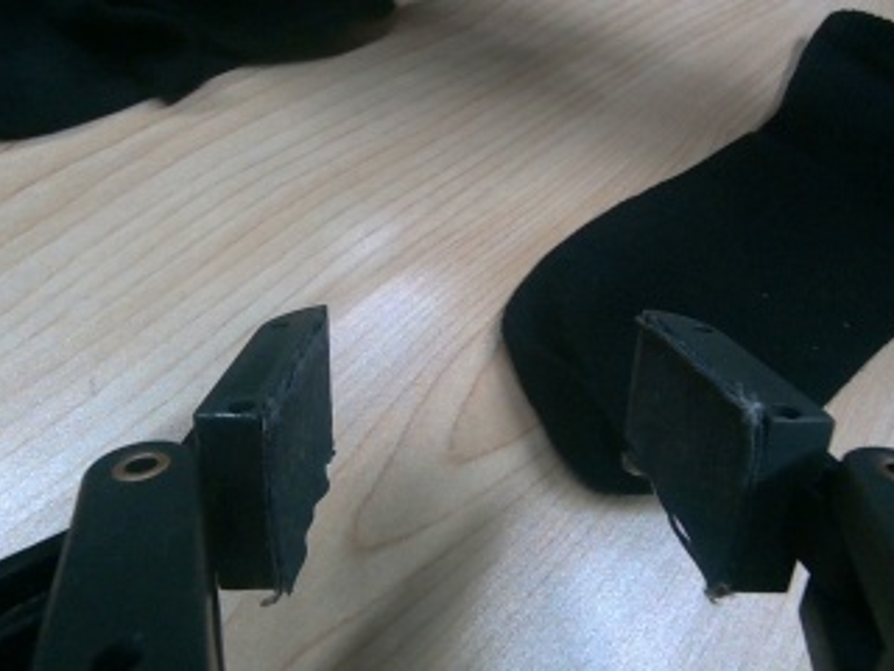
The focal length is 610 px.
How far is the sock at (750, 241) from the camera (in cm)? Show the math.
Real span ≈ 8.2 cm
Endpoints: (698, 166), (847, 380)
Span in the image = √((847 − 698)² + (380 − 166)²) = 261 px
Depth = focal length × real span / span in the image = 610 × 8.2 / 261 = 19.2 cm
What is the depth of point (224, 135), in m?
0.169
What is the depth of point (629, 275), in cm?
16.8
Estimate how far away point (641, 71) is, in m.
0.232
